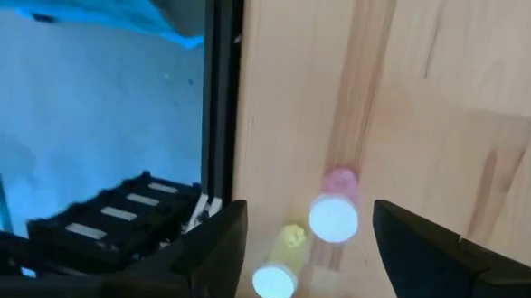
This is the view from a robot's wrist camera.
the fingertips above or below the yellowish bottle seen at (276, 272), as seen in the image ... above
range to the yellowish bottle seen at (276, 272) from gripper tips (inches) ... 3
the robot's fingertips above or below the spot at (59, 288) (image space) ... above
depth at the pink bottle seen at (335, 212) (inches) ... 6
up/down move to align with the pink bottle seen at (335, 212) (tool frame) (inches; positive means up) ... -1
